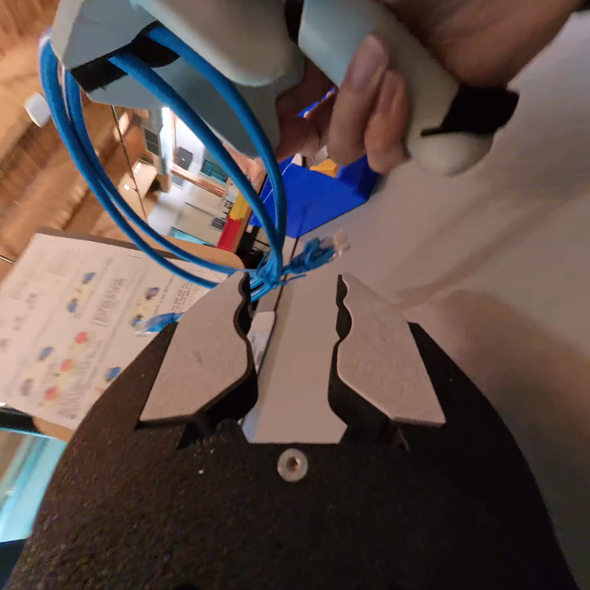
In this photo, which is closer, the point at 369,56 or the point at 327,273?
the point at 369,56

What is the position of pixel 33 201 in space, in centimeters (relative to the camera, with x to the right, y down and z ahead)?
(-366.0, -130.9, 346.3)

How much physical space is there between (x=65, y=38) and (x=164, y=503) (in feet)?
0.42

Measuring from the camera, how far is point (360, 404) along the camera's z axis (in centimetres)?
6.7

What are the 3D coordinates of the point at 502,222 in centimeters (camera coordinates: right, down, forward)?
(11.6, -4.1, 13.9)

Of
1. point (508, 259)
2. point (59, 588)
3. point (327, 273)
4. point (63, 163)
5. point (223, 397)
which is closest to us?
point (59, 588)

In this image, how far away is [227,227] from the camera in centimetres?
183.1

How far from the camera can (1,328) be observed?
42.4 cm

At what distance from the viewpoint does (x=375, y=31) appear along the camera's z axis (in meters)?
0.09

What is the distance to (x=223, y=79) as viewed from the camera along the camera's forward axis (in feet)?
0.30

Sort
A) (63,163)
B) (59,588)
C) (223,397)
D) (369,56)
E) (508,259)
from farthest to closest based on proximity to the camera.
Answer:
(63,163) > (508,259) > (369,56) > (223,397) > (59,588)

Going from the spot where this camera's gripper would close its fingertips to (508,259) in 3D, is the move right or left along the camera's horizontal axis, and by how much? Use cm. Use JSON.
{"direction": "right", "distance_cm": 11.2}

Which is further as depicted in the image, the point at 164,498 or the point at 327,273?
the point at 327,273

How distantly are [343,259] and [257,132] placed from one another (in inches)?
8.28

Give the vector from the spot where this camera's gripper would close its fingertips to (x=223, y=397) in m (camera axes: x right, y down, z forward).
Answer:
(-0.018, 0.038, -0.078)

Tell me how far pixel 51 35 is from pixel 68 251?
0.52 metres

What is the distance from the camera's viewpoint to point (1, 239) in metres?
3.26

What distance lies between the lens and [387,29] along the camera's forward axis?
3.57 inches

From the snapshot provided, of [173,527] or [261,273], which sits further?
[261,273]

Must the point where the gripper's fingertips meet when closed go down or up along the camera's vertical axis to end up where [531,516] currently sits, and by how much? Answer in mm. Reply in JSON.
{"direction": "down", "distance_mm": 51}

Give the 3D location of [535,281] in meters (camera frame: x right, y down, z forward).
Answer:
(0.111, -0.006, 0.115)

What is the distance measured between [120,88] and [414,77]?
111mm

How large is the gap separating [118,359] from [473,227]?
0.46m

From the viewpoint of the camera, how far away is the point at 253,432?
13.80 inches

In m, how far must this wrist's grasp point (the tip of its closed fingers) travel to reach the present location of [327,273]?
0.19

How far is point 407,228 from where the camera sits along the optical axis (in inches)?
8.33

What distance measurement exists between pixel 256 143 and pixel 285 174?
0.19 metres
